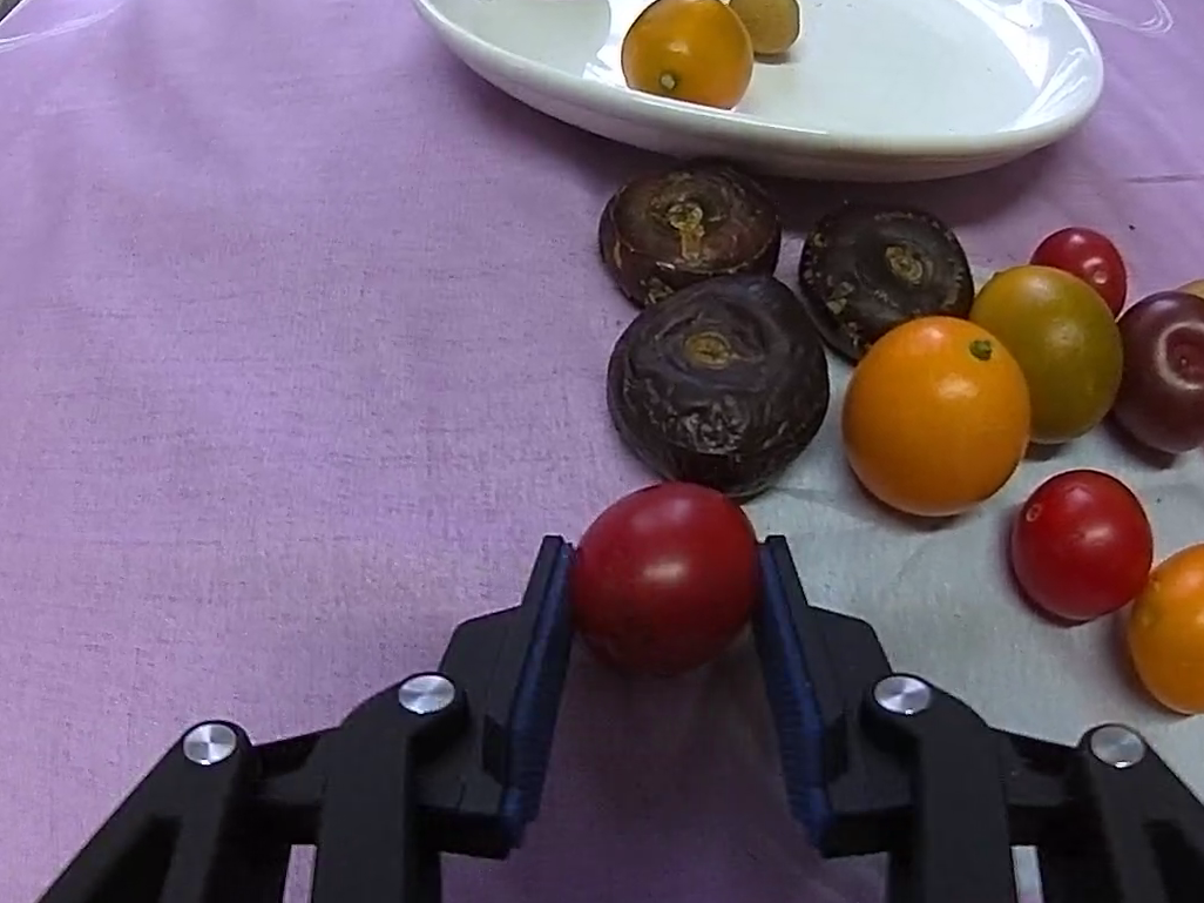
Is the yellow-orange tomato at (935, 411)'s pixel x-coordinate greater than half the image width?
yes
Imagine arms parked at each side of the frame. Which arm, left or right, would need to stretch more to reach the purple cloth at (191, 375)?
right
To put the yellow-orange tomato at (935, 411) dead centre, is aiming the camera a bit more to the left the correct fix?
no
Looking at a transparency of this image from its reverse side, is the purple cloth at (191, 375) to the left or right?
right
